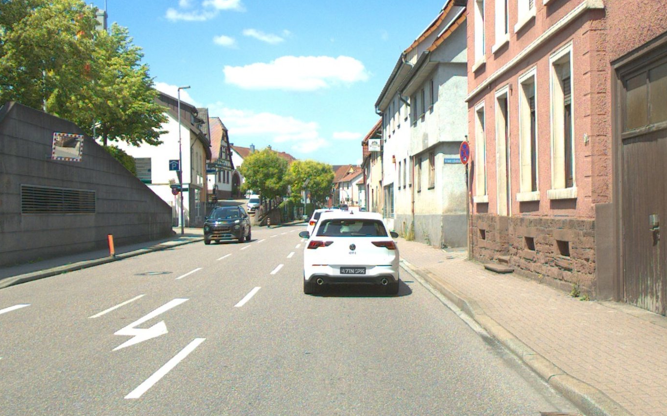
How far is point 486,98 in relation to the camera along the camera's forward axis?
1824 cm

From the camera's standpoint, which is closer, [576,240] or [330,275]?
[576,240]

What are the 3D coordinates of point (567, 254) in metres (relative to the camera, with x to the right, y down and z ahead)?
(3.86, 0.73, 12.75)

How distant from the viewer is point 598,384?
6227 mm

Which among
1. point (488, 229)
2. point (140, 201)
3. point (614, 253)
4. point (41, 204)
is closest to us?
point (614, 253)

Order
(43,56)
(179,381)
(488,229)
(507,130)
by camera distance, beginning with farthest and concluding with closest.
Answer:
(43,56) → (488,229) → (507,130) → (179,381)

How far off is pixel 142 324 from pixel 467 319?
173 inches

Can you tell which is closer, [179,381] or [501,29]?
[179,381]

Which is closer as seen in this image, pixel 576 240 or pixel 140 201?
pixel 576 240

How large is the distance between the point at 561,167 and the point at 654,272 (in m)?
3.54

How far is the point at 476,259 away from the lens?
19.5m

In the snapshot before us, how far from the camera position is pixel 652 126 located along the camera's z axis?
387 inches

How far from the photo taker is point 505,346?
8788 millimetres

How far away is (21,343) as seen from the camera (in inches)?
369

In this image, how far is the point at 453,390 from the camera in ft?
21.8

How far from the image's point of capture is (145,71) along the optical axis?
137ft

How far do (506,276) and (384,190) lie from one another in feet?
107

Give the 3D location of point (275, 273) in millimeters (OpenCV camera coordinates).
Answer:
(-1351, 1466, 18648)

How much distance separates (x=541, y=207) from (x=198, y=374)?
8.44 m

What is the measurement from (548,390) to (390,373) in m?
1.54

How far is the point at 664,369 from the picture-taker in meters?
6.58

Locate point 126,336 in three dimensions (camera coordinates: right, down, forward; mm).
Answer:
(-2450, 1459, 9465)

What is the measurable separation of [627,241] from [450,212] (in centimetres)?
1457
